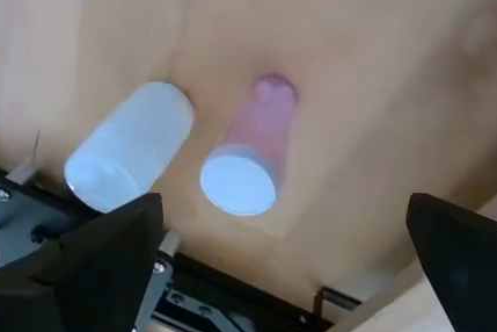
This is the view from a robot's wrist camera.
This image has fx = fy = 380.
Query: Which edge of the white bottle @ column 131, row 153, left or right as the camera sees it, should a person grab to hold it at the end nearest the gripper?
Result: right
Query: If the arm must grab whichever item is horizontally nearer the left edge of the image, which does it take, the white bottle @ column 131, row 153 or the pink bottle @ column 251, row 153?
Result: the white bottle
